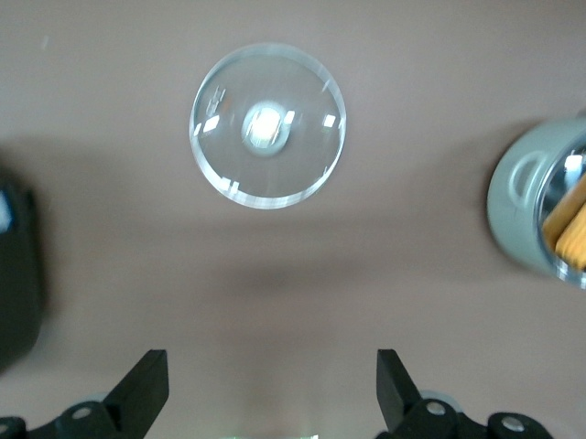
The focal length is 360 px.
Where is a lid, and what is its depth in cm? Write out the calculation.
Pixel: (267, 123)
Endpoints: (251, 207), (284, 44)
Apparent size = √((284 − 251)² + (207 − 44)²) = 166 px
Real size ≈ 25.6 cm
Distance from the camera = focal length × real size / apparent size = 360 × 25.6 / 166 = 55.5 cm
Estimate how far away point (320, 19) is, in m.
0.530
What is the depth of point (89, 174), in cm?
57.0
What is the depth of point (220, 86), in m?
0.546
